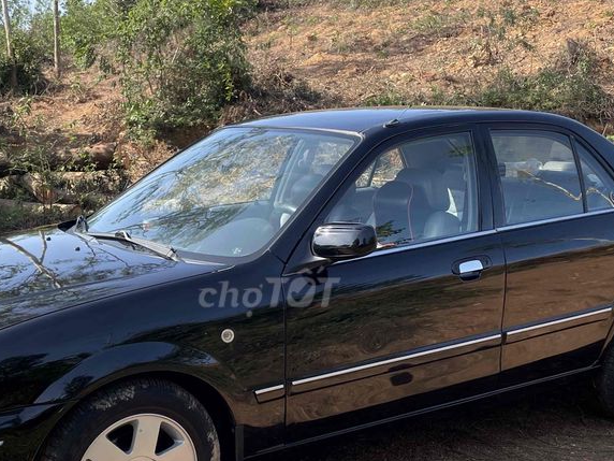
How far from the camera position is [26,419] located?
304 cm

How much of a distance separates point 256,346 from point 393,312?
697 millimetres

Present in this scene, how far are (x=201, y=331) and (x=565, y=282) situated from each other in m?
2.03

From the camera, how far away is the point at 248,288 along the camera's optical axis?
359cm

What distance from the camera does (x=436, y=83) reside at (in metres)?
17.8

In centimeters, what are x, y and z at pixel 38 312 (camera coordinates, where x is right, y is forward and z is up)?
(-97, 325, -29)

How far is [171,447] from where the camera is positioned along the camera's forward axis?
3.38 m

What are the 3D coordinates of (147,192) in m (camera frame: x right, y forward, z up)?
(-0.81, 4.65, 0.19)

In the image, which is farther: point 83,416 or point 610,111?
point 610,111

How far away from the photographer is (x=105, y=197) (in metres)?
12.5

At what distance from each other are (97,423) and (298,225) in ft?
3.95

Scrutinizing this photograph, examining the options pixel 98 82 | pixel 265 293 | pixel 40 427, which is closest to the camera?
pixel 40 427

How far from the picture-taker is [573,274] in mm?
4605

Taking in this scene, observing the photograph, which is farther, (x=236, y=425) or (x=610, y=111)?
(x=610, y=111)

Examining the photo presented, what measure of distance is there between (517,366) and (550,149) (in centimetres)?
116

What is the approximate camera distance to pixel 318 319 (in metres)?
3.74

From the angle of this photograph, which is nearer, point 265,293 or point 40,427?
point 40,427

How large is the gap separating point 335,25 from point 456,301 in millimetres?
21040

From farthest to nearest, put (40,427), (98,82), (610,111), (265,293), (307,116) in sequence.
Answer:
1. (98,82)
2. (610,111)
3. (307,116)
4. (265,293)
5. (40,427)

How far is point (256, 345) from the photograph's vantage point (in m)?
3.57

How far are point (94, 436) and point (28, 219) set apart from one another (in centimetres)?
846

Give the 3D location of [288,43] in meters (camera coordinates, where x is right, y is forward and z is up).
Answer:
(-0.50, 23.84, 4.79)

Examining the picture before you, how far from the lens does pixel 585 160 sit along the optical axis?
4.94 m
